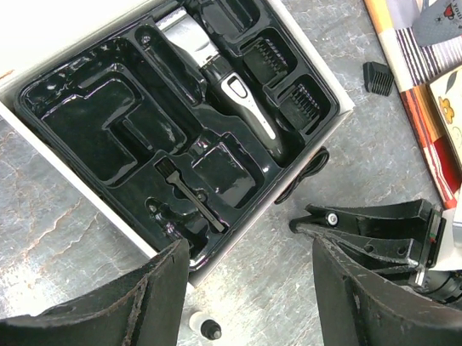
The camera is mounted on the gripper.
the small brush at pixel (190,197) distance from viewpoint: 29.0 centimeters.
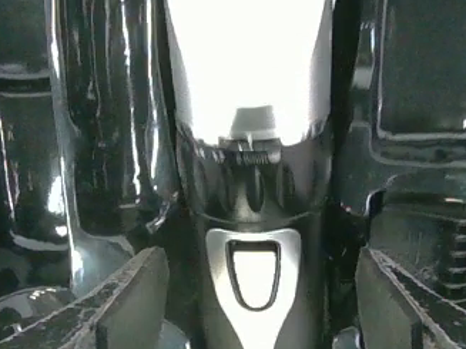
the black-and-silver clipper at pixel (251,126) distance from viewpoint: 14.0 centimeters.
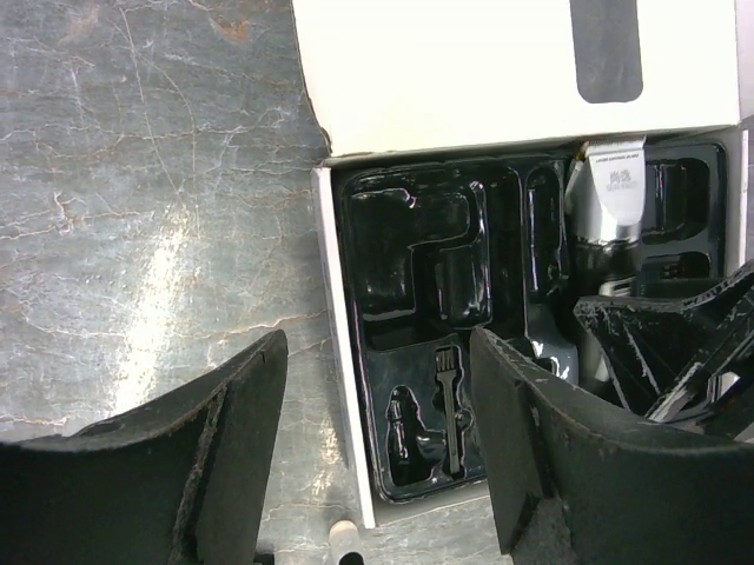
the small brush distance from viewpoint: 27.4 centimeters.
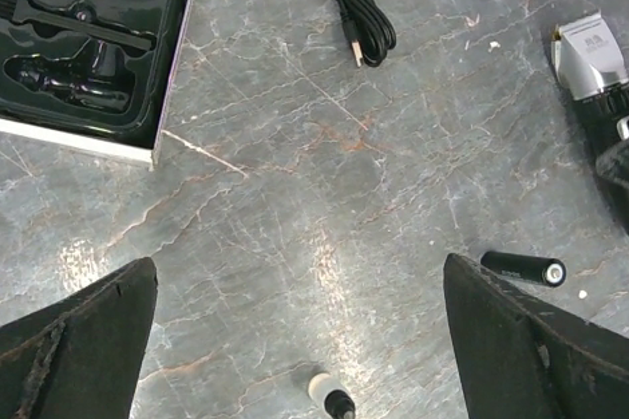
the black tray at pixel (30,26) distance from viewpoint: 26.2 centimeters.
